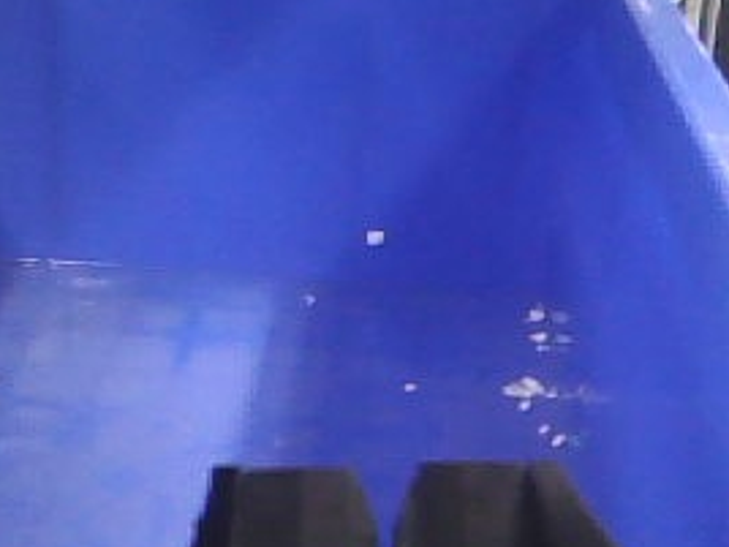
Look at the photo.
<question>Need depth of pixel <273, 368> from the camera. (Unit: centimetres)</question>
<answer>55.5</answer>
<question>What's the camera depth reading for pixel <292, 510> (centimetres)?</question>
<answer>10.7</answer>
<question>Depth estimate for pixel <205, 197>, please. (Unit: centimetres)</question>
<answer>61.1</answer>
<question>Find the depth of pixel <363, 118>. (Unit: centimetres)</question>
<answer>59.2</answer>
